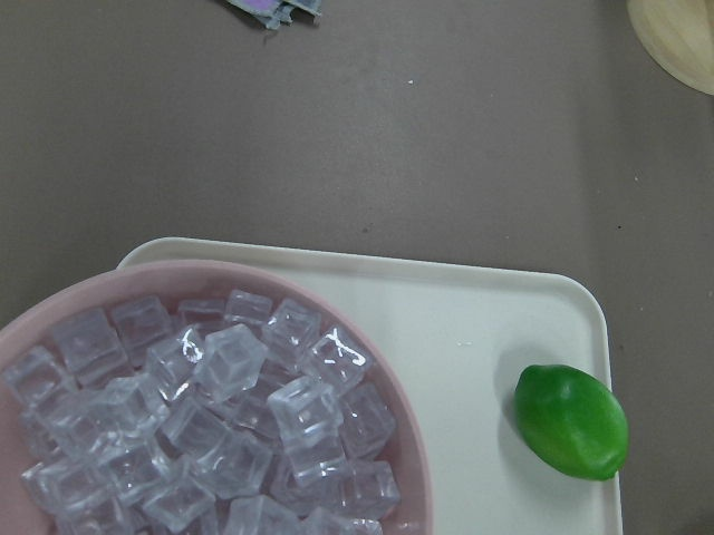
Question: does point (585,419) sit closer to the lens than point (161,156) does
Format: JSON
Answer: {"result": true}

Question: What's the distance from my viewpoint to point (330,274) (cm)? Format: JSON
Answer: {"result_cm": 32.9}

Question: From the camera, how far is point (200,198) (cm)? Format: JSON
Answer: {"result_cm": 33.3}

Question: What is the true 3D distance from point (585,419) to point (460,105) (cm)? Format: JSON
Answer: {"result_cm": 23.1}

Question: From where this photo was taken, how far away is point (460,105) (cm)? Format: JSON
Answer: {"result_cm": 38.0}

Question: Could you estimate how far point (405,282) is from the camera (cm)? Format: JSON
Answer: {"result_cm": 33.4}

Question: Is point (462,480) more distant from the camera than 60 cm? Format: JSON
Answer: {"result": false}

